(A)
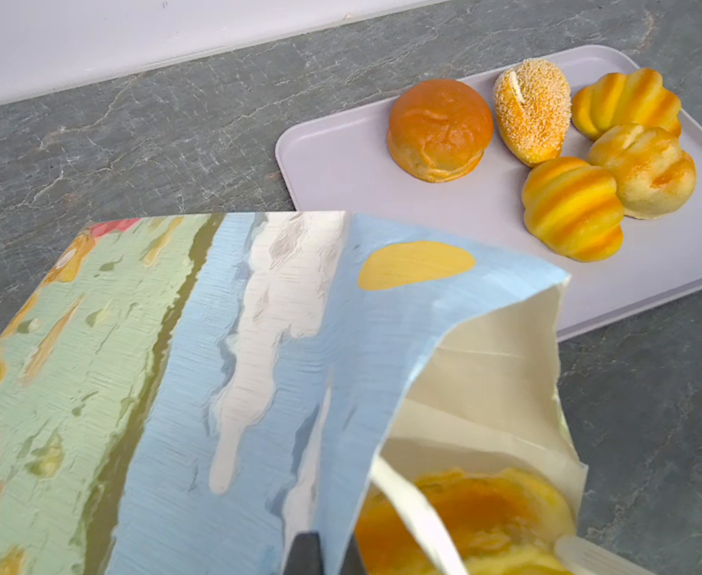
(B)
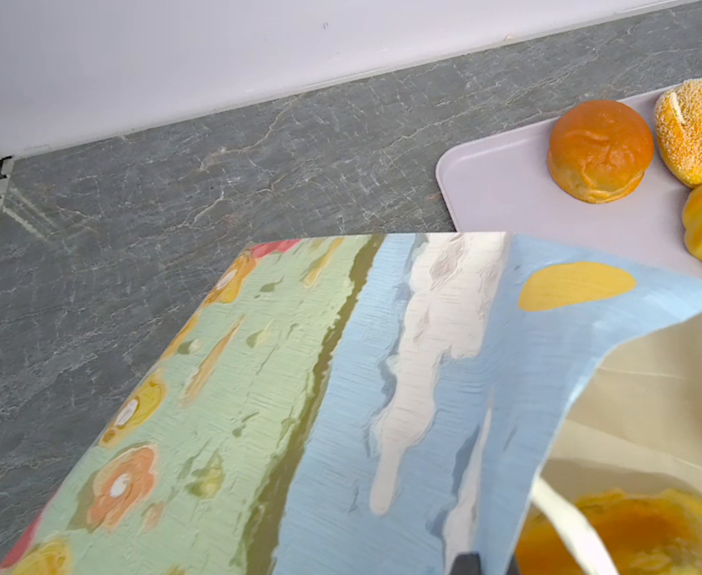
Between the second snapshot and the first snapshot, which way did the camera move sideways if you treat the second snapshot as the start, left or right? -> Right.
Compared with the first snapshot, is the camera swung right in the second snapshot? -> No.
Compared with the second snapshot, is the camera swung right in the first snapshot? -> Yes.
